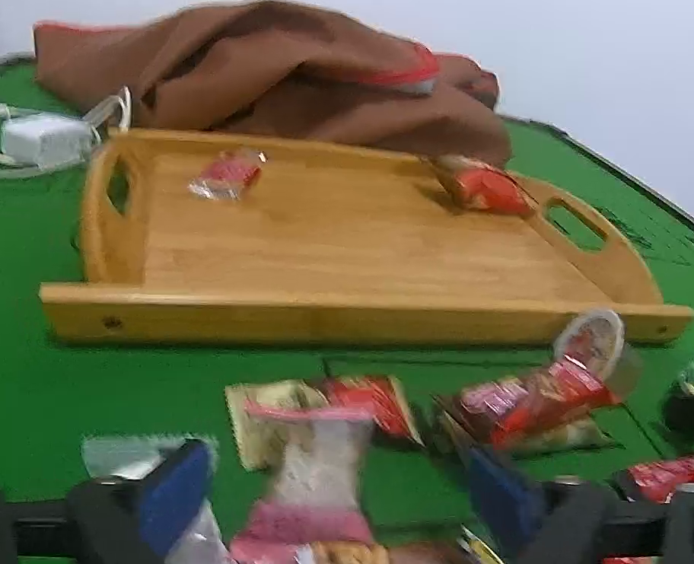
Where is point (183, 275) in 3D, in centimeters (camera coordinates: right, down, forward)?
(-8.3, -0.4, 28.1)

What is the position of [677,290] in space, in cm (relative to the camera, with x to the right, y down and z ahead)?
(29.3, 0.4, 44.3)

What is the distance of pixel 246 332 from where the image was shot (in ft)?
0.813

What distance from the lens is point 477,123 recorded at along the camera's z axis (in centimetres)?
51.3

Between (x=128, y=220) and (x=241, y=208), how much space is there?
8.8 cm

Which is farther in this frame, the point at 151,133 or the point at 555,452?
the point at 151,133

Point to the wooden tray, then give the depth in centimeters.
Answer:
(348, 315), 25.6 centimeters

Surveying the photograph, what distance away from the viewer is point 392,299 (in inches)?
10.33

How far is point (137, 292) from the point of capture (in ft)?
0.745

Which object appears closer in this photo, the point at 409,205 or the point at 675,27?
the point at 409,205

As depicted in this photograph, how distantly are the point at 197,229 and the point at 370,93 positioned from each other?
0.235 meters

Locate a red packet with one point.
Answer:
(485, 186)

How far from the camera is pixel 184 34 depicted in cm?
45.1

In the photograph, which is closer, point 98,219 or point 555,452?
point 555,452

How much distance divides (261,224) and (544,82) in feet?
2.814

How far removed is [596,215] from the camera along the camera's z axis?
416 millimetres

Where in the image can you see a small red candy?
(226, 178)

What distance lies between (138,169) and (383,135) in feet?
0.725

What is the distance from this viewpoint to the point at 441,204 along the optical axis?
0.454m

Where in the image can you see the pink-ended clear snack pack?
(317, 482)

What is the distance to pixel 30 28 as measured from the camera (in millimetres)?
774
